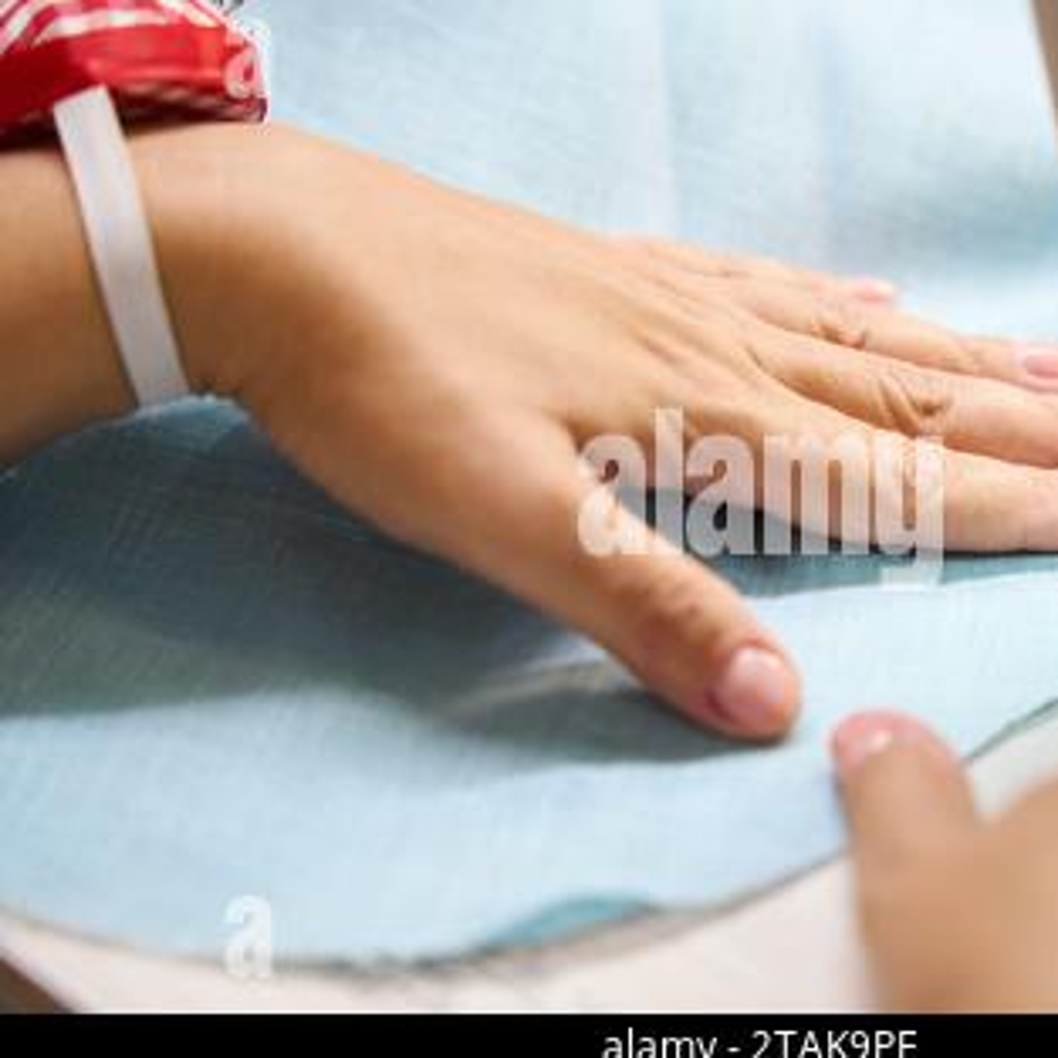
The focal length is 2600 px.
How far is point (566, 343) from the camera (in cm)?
46.7
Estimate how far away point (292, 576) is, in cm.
46.3
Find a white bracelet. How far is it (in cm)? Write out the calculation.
Position in the image: (119, 245)
Endpoints: (82, 92), (160, 403)
Span in the image = sqrt((160 - 82)^2 + (403 - 92)^2) = 321 px
Real span ≈ 5.7 cm
Distance from the camera = focal length * real span / span in the image = 2600 * 5.7 / 321 = 46.2 cm
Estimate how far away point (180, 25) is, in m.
0.47
